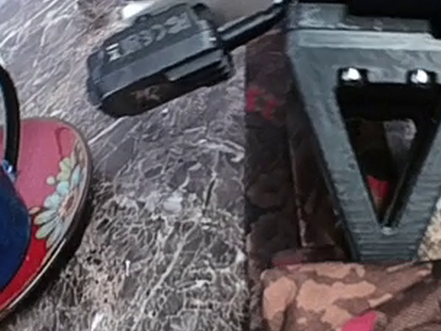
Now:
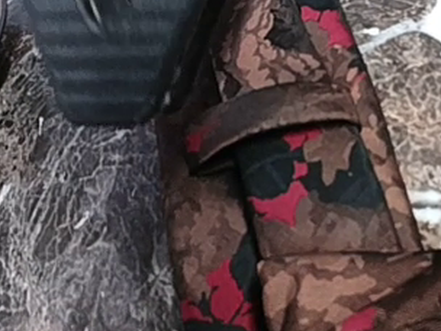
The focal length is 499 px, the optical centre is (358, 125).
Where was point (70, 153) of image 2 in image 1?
[156, 294]
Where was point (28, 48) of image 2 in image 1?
[109, 195]
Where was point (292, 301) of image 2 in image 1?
on the gripper
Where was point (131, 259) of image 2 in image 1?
out of view
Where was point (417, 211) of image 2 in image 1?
out of view
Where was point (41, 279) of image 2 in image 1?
out of view
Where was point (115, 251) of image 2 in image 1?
out of view
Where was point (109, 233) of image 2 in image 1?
out of view
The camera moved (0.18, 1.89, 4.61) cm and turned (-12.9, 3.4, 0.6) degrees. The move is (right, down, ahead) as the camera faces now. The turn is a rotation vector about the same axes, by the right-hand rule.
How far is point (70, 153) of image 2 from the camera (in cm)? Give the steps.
Match in image 1: (156, 294)
Lens distortion: too large to triangulate
Depth ~ 14.9 cm
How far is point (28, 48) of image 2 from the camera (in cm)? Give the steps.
Match in image 1: (109, 195)
Lens distortion: too large to triangulate
Depth ~ 18.5 cm
